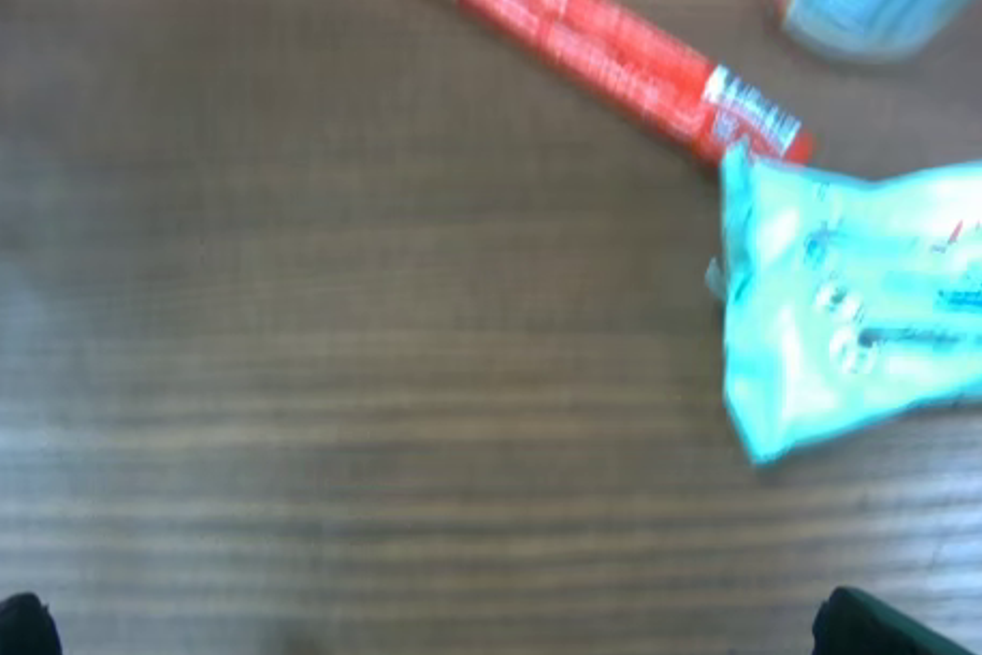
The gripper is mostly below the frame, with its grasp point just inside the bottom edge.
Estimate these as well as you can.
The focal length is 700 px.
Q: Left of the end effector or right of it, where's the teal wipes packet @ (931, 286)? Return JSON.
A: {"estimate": "right"}
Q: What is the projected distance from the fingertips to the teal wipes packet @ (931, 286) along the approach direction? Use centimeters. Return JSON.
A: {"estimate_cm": 10.6}
